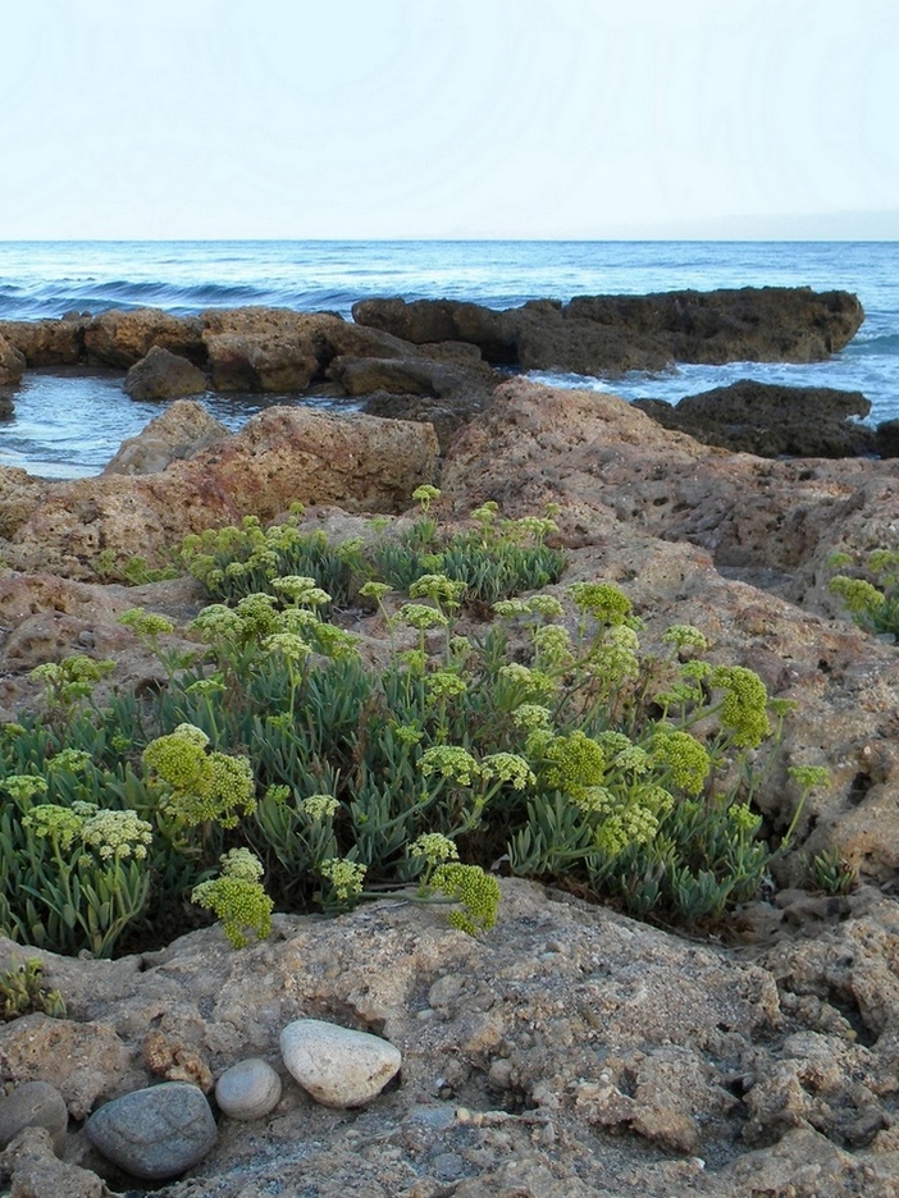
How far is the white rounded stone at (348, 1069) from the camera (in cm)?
253.1
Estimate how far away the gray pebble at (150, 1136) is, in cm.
237.5
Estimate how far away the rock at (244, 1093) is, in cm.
249.8
